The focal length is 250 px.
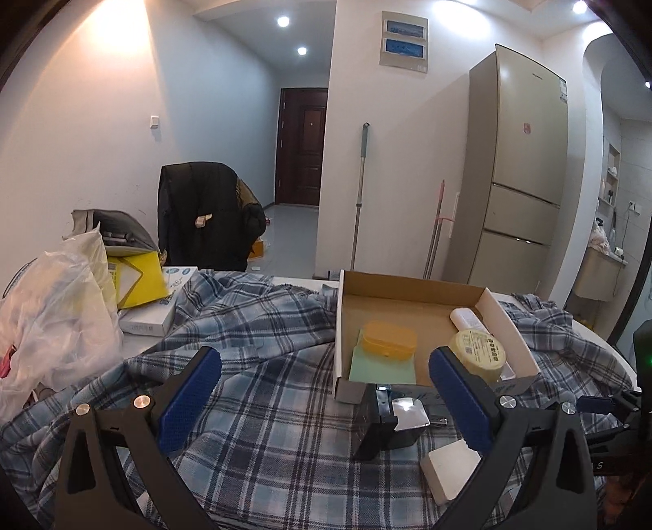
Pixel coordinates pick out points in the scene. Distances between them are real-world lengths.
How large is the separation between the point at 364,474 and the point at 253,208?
1353mm

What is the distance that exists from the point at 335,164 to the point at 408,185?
498 mm

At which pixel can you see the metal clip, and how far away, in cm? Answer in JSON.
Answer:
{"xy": [439, 422], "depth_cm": 18.7}

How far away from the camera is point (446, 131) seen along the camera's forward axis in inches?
50.63

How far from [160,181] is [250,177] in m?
2.240

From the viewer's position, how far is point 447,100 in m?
1.189

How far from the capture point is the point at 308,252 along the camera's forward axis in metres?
2.423

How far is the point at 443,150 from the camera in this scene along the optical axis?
1346 millimetres

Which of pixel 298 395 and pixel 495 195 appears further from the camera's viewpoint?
pixel 495 195

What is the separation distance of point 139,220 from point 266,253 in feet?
4.046

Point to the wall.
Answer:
(118, 36)

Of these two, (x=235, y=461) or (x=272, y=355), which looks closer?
(x=235, y=461)

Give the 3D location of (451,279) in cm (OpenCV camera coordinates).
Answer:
(82.0, 3.0, 149.1)

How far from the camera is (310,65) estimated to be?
2890 mm

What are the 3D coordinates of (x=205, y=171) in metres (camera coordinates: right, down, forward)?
(-0.654, -0.568, 1.171)

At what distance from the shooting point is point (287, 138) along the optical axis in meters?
3.772

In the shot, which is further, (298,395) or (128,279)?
(128,279)

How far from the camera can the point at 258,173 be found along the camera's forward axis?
342.5cm

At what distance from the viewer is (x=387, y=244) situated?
5.508 ft
